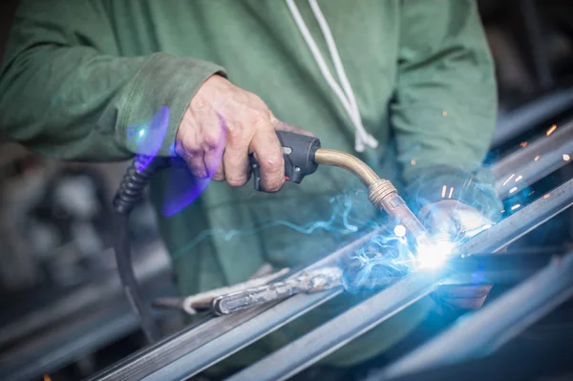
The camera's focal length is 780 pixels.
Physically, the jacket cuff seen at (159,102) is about 111 mm in length.
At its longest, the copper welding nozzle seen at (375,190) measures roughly 133 mm.
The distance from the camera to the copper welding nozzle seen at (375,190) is 750 mm.
